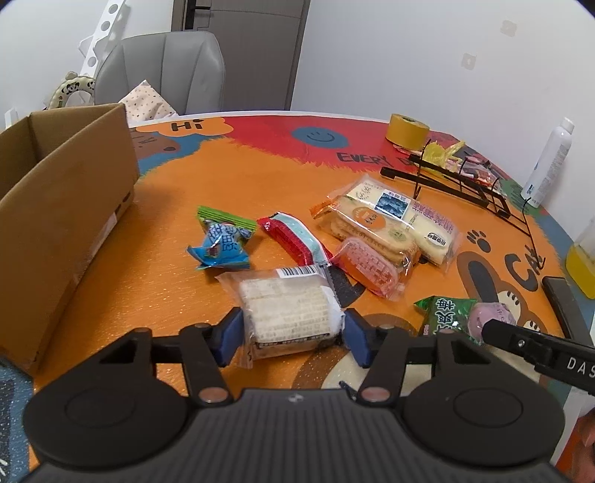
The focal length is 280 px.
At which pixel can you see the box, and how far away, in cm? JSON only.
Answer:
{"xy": [63, 208], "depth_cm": 13.1}

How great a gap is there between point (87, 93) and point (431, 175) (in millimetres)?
1701

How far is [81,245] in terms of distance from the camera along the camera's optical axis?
15.4 centimetres

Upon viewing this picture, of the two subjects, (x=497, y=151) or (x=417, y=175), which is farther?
(x=497, y=151)

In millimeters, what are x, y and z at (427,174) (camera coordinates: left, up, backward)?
(-220, 122, -411)

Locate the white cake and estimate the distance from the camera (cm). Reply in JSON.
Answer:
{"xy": [286, 308], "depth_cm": 14.5}

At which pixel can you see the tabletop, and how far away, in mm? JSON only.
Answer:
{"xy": [260, 178], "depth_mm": 311}

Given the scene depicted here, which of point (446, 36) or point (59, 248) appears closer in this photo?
point (59, 248)

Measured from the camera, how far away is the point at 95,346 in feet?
0.462

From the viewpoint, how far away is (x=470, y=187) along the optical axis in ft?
1.352

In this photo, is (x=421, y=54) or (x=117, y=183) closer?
(x=117, y=183)

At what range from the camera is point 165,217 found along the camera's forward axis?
0.240 m

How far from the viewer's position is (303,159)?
362mm

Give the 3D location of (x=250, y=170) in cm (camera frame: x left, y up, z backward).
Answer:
(5.3, 9.2, -31.9)

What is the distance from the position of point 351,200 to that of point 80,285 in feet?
0.830

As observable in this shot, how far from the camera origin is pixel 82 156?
5.57 inches

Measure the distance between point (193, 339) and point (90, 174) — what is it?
0.155 metres

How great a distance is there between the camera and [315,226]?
0.264 m

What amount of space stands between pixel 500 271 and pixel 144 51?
1.152 metres

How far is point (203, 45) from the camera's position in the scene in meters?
0.735
